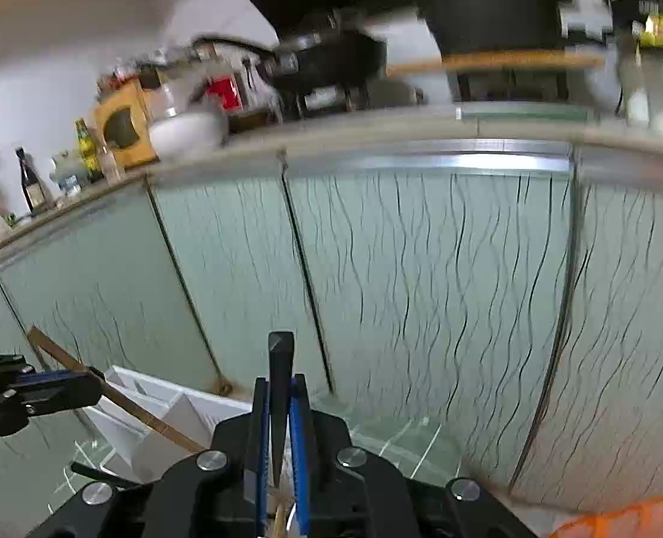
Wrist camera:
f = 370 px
The black chopstick at [279, 398] further away than the spot at [570, 325]?
no

how far between the spot at [233, 35] and the spot at [362, 67]
Roughly is fine. Tell me briefly.
The 3D distance between the spot at [233, 35] and the spot at [362, 67] comes to 745 mm.

How far is the spot at [111, 247] from where the picture was taken? Roughly is fine. Tell me briefly.
From the lens, the spot at [111, 247] is about 782 mm away.

What margin of depth does the spot at [171, 46] have over the spot at [377, 499]? Roughly is fine. Tell me briefly.
The extra depth of the spot at [171, 46] over the spot at [377, 499] is 900 mm.

Taking 400 mm as the threshold, is the spot at [362, 67] beyond it from the camera?
yes

